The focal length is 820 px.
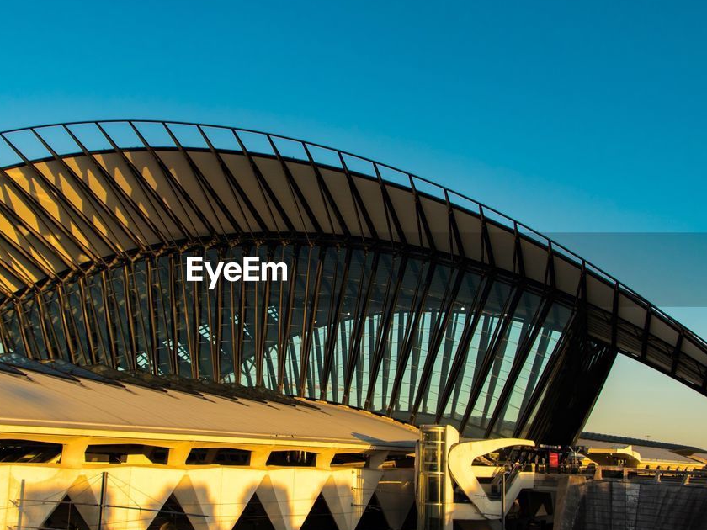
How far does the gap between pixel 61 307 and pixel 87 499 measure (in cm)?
3711

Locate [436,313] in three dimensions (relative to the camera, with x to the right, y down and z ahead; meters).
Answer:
(5.11, 2.99, 50.95)

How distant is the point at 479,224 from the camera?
47.4 m

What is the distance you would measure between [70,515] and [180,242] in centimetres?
2827

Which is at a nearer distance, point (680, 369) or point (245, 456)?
point (245, 456)

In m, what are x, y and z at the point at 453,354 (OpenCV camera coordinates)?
(6.03, 5.43, 50.00)

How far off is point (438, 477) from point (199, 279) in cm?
2601

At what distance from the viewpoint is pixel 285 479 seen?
3493 centimetres

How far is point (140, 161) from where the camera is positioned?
51.0 m

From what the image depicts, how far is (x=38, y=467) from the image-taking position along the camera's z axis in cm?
2573

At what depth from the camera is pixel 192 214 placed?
55.4 meters

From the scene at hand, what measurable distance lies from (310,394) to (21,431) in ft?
100

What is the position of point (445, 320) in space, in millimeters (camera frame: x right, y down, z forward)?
(5635, 3430, 50594)

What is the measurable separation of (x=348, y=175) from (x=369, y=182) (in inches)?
51.6

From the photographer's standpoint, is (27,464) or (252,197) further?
(252,197)

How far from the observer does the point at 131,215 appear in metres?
55.8

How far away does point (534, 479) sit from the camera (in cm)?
4271

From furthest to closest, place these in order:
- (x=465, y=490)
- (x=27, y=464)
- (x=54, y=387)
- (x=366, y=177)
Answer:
(x=366, y=177) > (x=465, y=490) > (x=54, y=387) > (x=27, y=464)

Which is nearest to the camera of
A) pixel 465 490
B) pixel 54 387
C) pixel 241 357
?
pixel 54 387

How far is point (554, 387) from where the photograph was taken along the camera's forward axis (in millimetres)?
49331

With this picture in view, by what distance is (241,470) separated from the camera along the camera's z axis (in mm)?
32911

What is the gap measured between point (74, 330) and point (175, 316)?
350 inches

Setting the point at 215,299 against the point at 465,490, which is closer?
the point at 465,490
